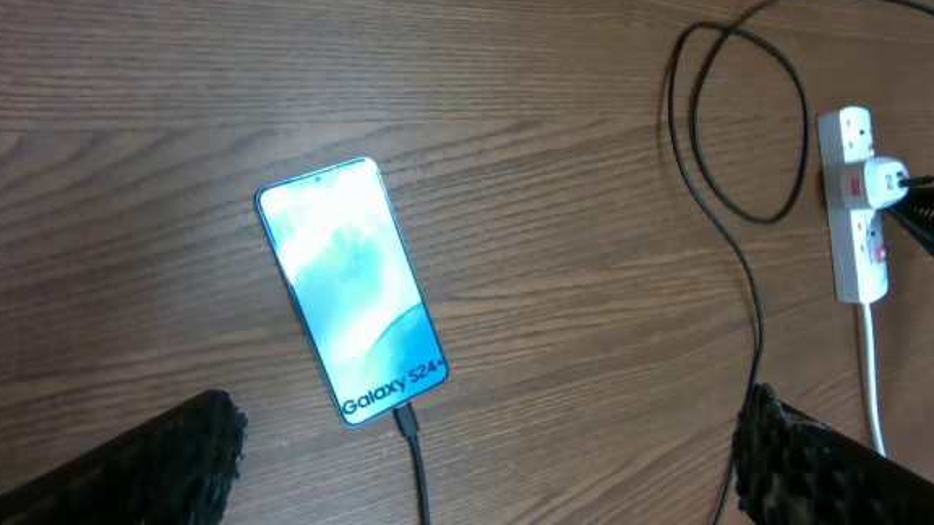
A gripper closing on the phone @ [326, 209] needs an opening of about 0.074m.
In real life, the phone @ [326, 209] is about 0.155m long.
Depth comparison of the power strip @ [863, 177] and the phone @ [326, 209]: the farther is the power strip.
